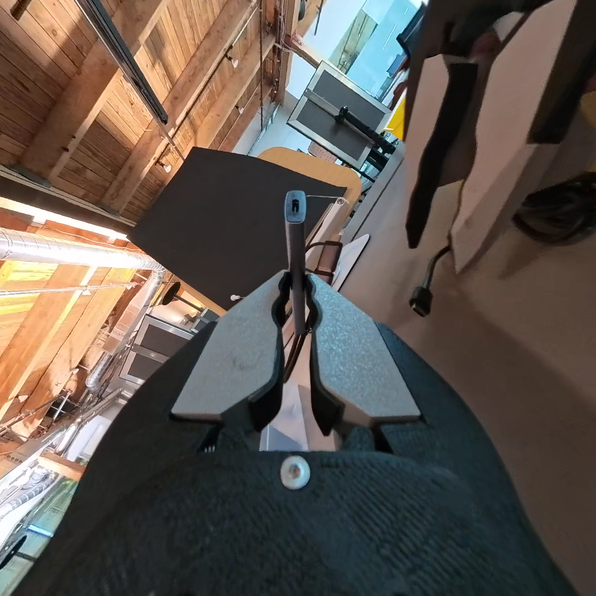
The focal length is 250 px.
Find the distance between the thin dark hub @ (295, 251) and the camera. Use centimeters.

11.9 centimeters or so.

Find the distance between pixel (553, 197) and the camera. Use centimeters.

13.9 centimeters or so.

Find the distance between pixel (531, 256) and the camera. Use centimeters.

15.4 centimeters or so.

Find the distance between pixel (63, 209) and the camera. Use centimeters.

200.5 centimeters or so.

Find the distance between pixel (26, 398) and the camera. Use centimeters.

456.1 centimeters or so.

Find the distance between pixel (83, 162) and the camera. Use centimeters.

308.3 centimeters or so.

